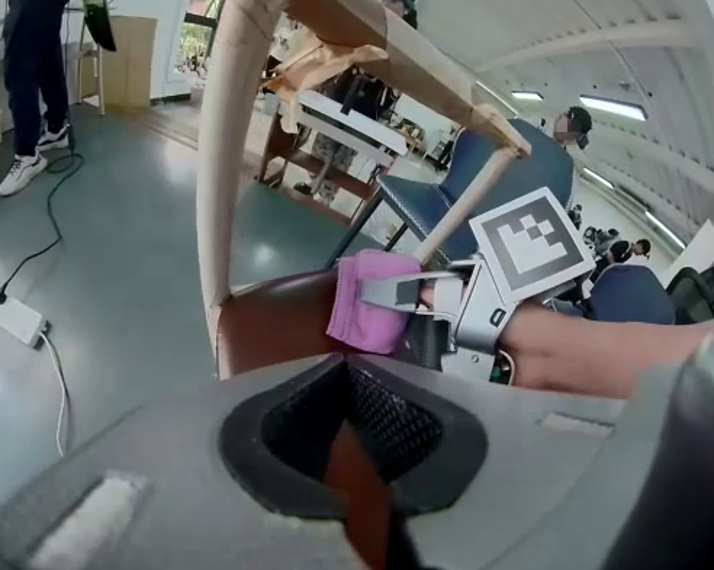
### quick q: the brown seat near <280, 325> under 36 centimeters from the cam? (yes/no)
Yes.

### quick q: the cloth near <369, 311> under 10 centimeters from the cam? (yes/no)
No.

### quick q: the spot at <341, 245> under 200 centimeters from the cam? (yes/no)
Yes.

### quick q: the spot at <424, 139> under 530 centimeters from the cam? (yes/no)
Yes.

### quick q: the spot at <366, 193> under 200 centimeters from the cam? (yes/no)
Yes.

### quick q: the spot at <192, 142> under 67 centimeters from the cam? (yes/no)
No.

